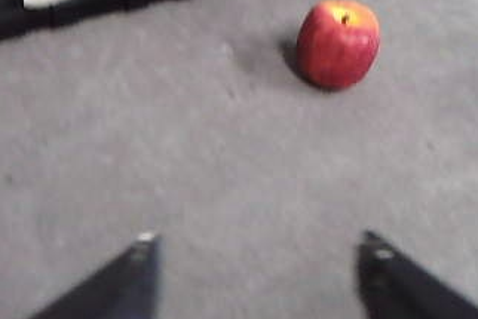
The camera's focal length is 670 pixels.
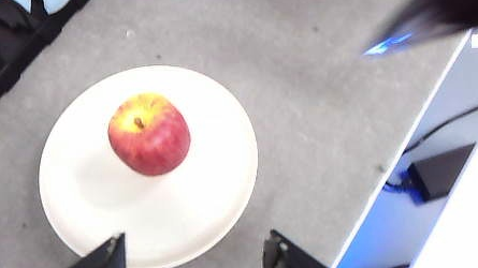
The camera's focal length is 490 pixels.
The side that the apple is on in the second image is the left.
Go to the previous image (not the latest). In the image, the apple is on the right.
